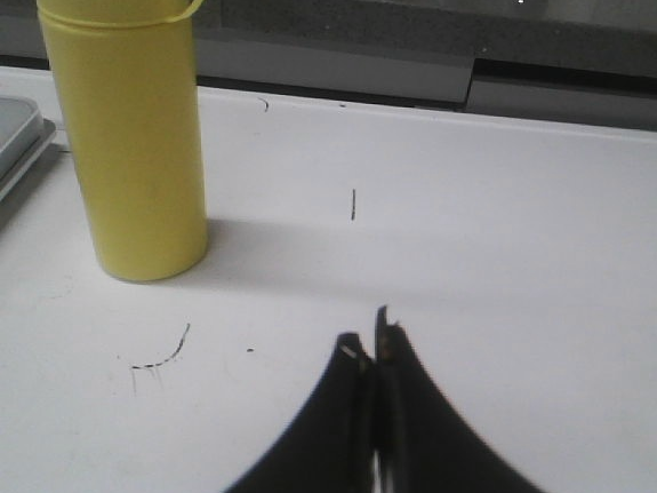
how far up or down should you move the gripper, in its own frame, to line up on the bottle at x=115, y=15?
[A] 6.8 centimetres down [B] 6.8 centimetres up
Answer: B
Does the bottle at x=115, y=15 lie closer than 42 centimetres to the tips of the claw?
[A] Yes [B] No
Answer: A
